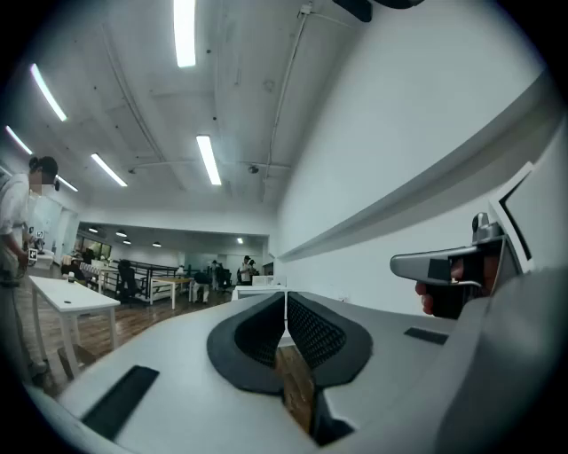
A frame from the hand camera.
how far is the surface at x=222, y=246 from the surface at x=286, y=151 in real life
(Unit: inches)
About 172.2 in, straight-line.
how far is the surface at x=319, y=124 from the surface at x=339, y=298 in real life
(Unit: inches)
About 74.4 in, straight-line.
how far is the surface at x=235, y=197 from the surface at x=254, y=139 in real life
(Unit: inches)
About 77.5 in, straight-line.
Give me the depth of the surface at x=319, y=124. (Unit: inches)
Close to 52.4 in.
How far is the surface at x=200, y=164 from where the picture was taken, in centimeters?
I'd say 253.5 cm.
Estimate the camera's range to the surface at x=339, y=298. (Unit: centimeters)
It's roughly 110.9 cm from the lens.
